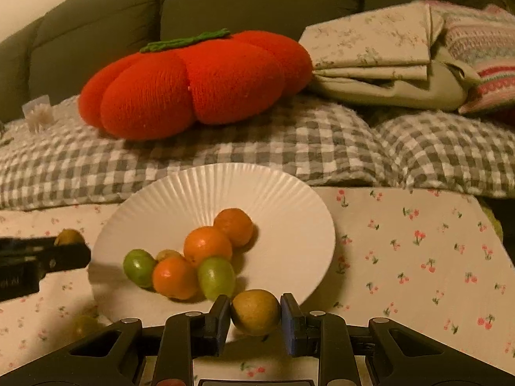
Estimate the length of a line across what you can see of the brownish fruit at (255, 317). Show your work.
True size ≈ 2.2 cm
Edge pixels: (255, 289), (255, 335)
Apparent size = 335 − 289 = 46 px
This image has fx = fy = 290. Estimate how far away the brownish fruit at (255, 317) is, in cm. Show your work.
Distance = focal length × true size ÷ apparent size = 290 × 2.2 ÷ 46 = 13.9 cm
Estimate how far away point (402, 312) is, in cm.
20.6
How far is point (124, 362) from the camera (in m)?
0.07
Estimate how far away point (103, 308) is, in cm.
18.7
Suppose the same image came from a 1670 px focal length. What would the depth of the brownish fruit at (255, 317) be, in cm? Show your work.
Distance = focal length × true size ÷ apparent size = 1670 × 2.2 ÷ 46 = 79.9 cm
